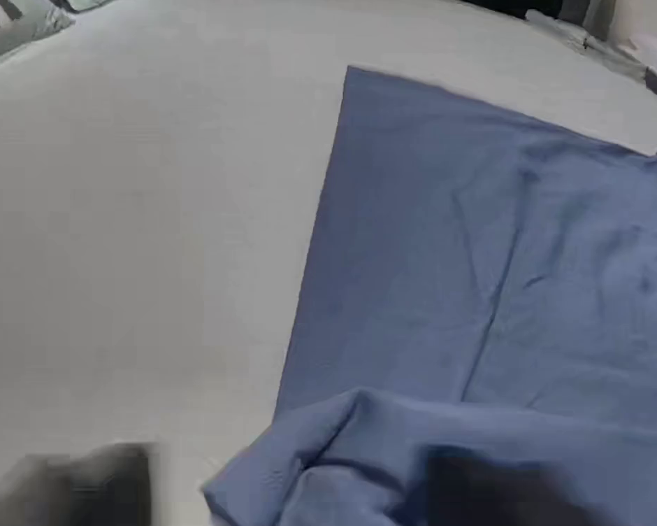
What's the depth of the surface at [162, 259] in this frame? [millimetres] roughly 197 millimetres
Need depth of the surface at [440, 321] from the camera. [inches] roughly 7.5 inches
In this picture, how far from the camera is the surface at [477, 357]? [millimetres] roughly 177 millimetres
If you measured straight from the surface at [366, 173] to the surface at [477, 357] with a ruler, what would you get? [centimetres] roughly 14.8 centimetres
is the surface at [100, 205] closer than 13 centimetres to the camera no
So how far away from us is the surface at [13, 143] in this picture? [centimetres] roughly 26.5 centimetres
